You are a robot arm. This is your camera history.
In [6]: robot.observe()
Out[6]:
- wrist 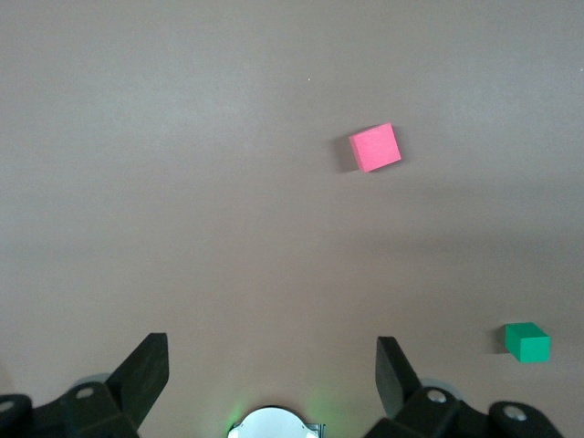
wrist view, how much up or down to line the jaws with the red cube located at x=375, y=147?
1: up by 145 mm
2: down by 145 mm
1
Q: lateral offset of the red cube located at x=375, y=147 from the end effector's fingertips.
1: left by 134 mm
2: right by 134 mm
2
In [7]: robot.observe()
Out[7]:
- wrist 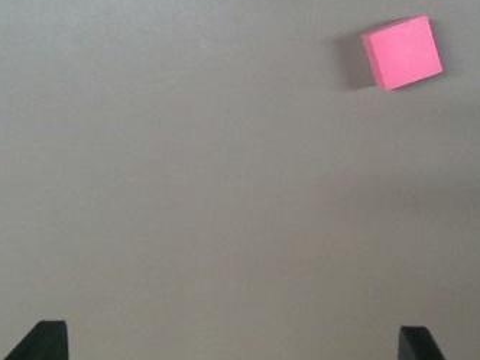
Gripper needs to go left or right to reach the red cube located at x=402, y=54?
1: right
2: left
1
